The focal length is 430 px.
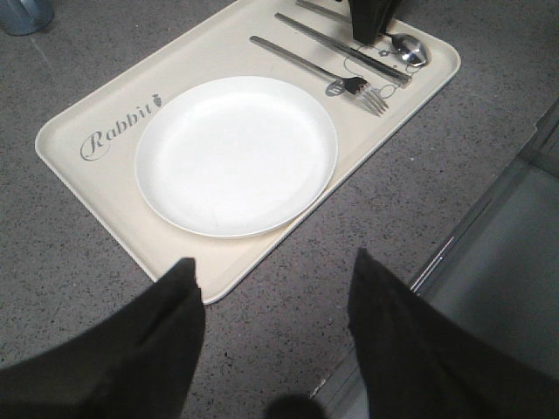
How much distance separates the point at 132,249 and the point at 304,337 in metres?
0.158

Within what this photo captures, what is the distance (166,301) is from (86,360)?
0.022 meters

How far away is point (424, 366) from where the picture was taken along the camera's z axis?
7.7 centimetres

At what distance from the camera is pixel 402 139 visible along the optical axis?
40.5 centimetres

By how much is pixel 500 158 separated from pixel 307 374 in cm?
25.2

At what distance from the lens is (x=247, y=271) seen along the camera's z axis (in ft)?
1.099

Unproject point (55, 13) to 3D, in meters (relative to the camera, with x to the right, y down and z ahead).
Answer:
(-0.292, -0.230, 0.562)

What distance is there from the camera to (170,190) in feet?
1.265

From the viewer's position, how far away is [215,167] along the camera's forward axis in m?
0.397

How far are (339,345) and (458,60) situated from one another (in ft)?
1.025

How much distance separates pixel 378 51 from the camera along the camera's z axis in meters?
0.472

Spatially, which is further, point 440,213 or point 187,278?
point 440,213

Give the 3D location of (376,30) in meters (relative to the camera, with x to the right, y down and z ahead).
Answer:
(0.102, -0.168, 0.452)

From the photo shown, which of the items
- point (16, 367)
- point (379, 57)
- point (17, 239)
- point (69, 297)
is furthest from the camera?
point (379, 57)

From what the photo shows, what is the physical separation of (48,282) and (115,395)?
33.0 cm

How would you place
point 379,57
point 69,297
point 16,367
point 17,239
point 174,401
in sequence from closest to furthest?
point 16,367, point 174,401, point 69,297, point 17,239, point 379,57

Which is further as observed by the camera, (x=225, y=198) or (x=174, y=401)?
(x=225, y=198)

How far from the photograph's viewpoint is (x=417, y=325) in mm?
84

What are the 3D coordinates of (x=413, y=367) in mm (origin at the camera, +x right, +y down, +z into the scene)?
(25, 34, 82)

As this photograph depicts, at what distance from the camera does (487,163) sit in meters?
0.383

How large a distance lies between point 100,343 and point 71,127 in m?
0.420

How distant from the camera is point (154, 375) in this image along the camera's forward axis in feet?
0.267

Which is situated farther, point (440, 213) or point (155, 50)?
point (155, 50)
